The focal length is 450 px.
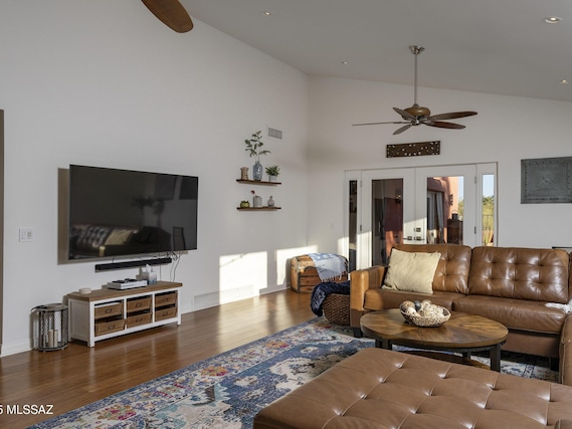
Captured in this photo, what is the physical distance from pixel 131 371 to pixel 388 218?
5124mm

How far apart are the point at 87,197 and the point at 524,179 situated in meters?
5.55

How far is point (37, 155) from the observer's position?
4251mm

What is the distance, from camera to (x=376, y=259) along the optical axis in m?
7.76

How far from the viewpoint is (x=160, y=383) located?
131 inches

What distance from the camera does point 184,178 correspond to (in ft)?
18.1

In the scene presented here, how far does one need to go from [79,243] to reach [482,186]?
543cm

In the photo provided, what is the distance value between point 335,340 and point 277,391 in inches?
54.6

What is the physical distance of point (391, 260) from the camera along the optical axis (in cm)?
494

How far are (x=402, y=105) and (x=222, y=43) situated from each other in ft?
9.83

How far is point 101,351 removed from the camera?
413 centimetres

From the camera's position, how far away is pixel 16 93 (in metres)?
4.09

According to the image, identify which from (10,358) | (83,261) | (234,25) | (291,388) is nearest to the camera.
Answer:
(291,388)

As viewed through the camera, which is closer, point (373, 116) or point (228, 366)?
point (228, 366)

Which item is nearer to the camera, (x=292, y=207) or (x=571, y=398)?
(x=571, y=398)

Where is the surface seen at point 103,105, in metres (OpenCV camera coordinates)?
(-1.94, -1.15, 4.83)

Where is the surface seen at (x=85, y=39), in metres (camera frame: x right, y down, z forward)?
(-2.04, -1.78, 4.64)

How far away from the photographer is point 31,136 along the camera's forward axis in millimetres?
4209

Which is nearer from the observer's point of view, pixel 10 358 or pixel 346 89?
pixel 10 358

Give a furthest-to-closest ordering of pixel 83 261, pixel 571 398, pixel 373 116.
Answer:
1. pixel 373 116
2. pixel 83 261
3. pixel 571 398

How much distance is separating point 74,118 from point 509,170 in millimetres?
5601

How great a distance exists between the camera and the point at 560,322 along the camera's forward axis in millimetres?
3574

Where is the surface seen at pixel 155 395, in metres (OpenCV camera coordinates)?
(-0.89, 1.23, 3.10)
